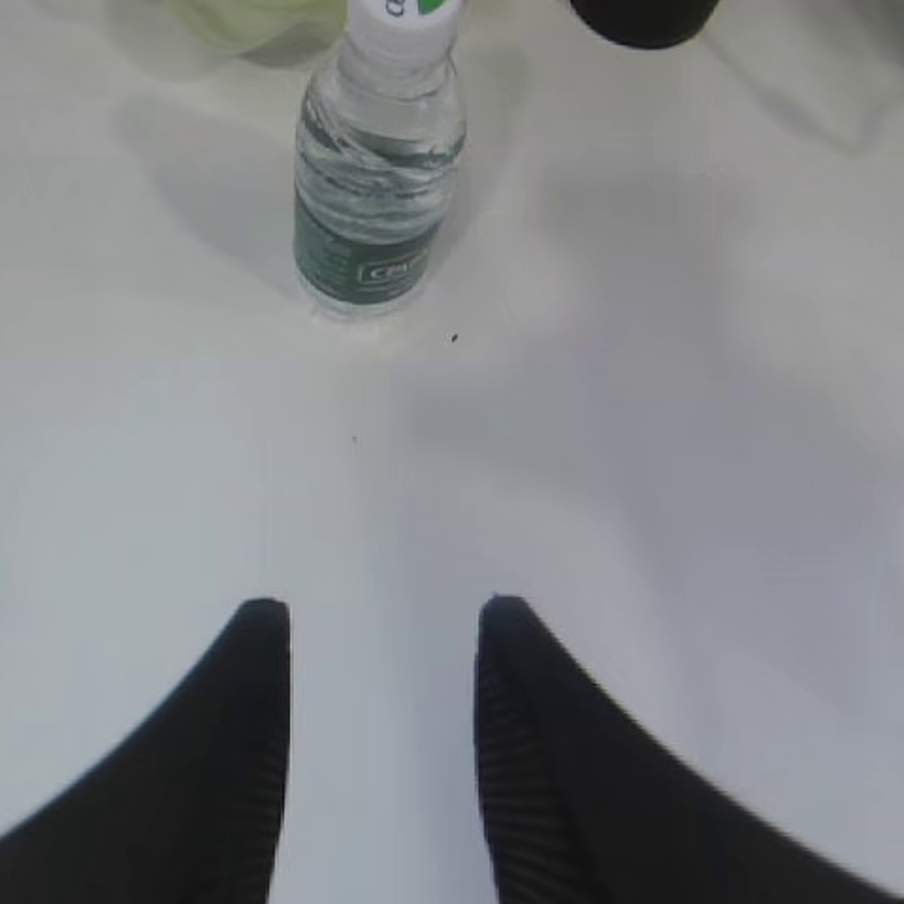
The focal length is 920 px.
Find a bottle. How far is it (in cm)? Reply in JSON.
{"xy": [377, 179], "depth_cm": 31.2}
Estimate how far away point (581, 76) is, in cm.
46.7
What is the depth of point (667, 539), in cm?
39.9
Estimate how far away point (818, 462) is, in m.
0.415
